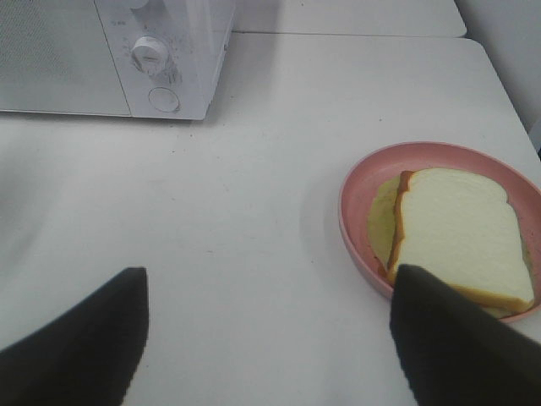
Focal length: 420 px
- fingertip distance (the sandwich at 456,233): 296 millimetres.
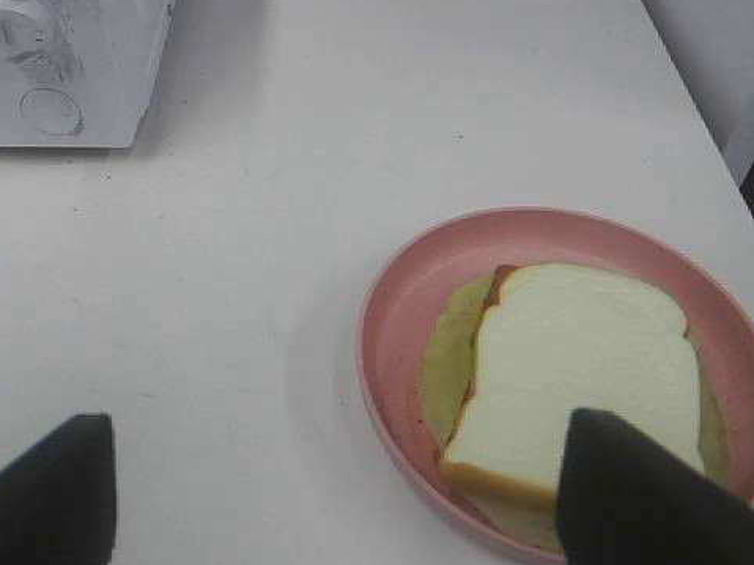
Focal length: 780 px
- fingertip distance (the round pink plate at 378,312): 301 millimetres.
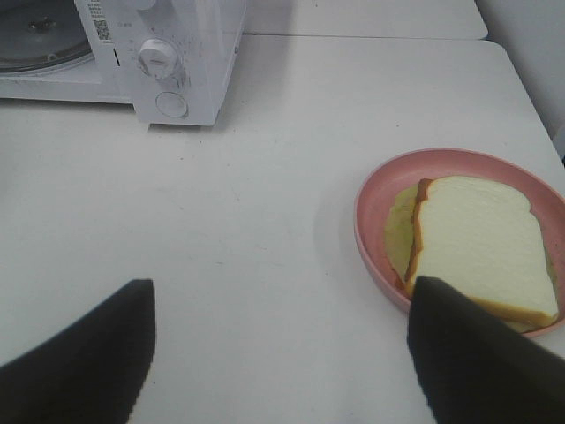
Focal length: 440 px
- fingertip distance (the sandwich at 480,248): 295 millimetres.
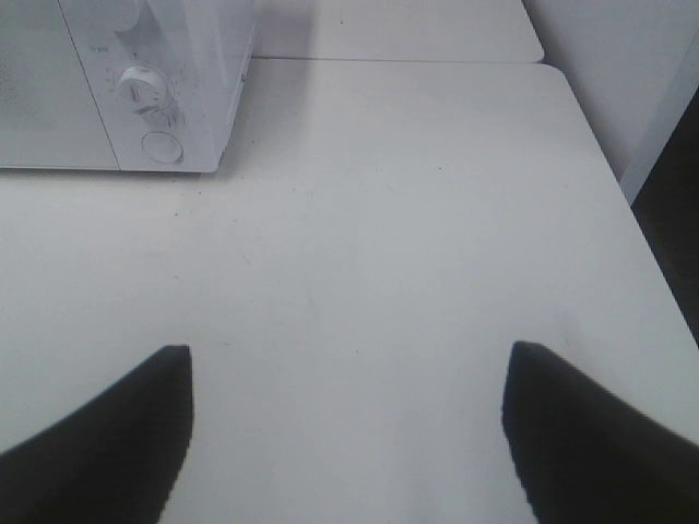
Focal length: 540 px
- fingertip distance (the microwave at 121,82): 395 millimetres.
